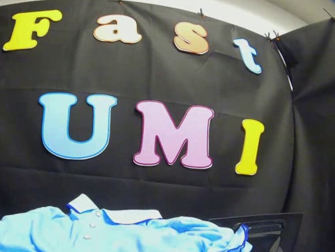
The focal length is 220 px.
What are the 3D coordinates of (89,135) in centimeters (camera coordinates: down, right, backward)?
(4.3, -32.7, -89.1)

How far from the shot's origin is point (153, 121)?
991 millimetres

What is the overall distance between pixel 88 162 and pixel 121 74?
495 millimetres

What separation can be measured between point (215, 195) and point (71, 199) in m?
0.662

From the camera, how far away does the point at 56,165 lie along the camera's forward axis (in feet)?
2.683

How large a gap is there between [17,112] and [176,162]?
761 mm

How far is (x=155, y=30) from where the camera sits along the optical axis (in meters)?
1.134

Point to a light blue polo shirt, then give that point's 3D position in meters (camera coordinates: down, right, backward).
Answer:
[97,248], at (0.169, -0.076, -0.216)

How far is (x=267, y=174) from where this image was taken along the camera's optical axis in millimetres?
1115

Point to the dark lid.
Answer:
[268, 234]

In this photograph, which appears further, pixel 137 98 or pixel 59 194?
pixel 137 98

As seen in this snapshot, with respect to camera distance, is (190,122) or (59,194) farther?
(190,122)

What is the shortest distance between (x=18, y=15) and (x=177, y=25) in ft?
2.910

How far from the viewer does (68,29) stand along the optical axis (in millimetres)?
966

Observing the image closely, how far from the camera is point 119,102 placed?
970 mm

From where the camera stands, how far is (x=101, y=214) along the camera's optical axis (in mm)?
335

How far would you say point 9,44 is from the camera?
84.2 cm

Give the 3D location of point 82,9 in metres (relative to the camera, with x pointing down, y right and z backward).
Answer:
(-0.792, -0.391, -1.021)

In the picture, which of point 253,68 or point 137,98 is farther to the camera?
point 253,68
